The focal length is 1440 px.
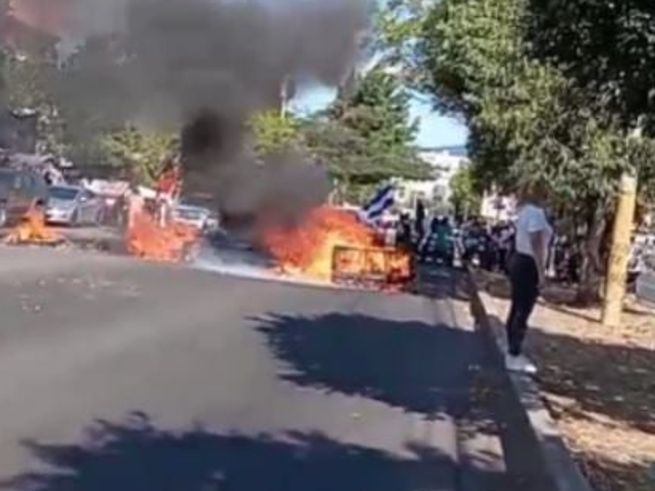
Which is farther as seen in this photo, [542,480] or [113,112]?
[113,112]

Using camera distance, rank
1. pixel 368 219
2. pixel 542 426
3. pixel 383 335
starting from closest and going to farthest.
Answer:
pixel 542 426 < pixel 383 335 < pixel 368 219

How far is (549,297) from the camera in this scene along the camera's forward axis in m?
28.3

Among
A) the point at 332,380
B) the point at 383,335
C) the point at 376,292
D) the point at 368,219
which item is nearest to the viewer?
the point at 332,380

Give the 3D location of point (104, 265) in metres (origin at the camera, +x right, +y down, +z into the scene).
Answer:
(-3.50, 0.31, 22.89)

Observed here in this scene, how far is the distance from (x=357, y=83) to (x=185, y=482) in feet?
87.7

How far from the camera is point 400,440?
27.2ft

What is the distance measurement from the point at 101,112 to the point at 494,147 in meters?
7.53

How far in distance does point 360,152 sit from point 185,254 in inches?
869

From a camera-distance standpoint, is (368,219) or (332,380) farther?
(368,219)

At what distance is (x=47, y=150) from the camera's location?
3819cm

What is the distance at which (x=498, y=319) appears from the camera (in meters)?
17.5

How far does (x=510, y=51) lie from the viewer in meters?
22.9

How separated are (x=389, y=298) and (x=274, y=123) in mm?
7680

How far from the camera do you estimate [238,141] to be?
2563cm

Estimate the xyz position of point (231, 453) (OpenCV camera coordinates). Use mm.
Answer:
(-478, 1041, 7267)

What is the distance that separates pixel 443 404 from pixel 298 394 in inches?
43.1

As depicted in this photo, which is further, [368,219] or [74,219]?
[74,219]

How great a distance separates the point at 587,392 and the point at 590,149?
1045 centimetres

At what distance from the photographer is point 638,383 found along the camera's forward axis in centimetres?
1298

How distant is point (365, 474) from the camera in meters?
7.14

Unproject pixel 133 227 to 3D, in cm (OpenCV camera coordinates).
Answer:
(-403, -38, 3019)

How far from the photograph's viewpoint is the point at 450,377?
11882 mm
